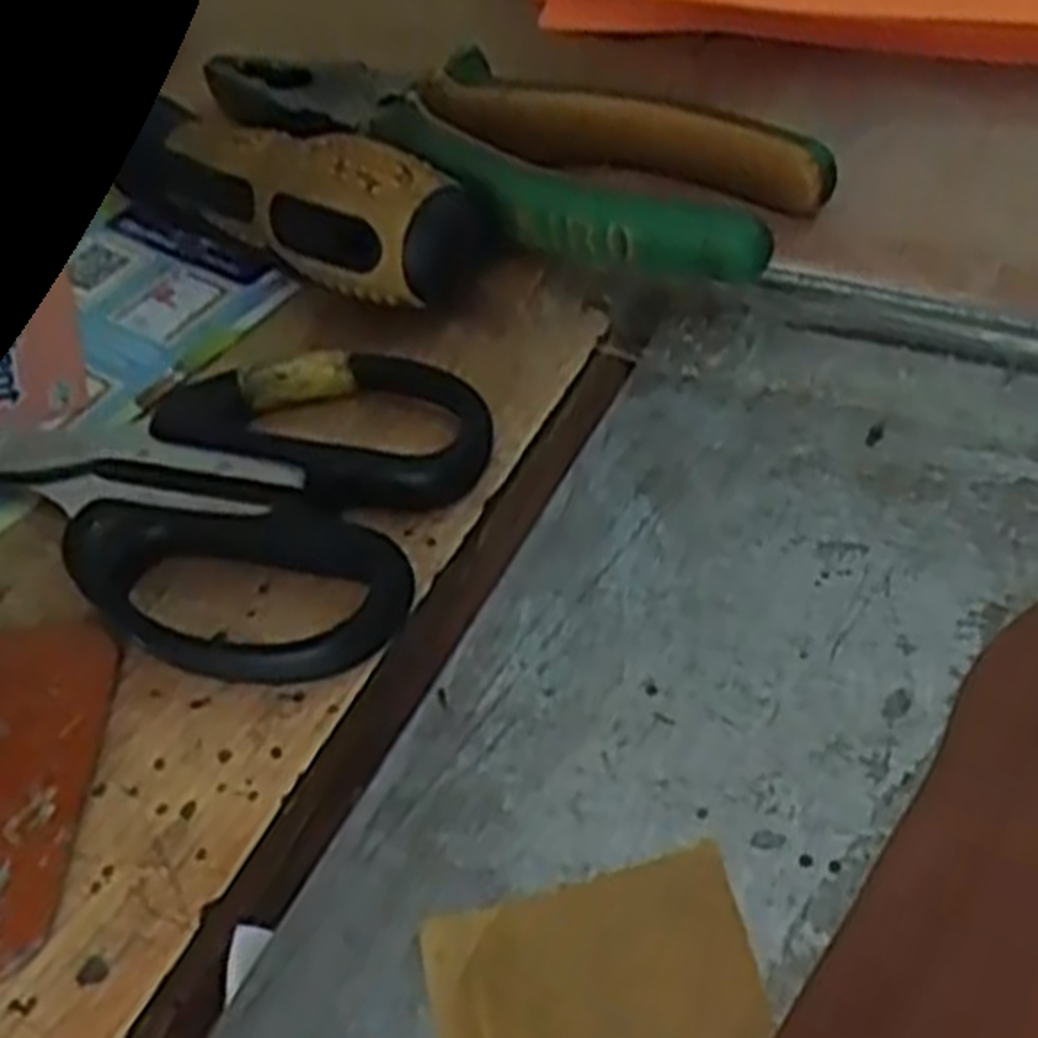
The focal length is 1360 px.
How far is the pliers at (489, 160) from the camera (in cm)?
32.3
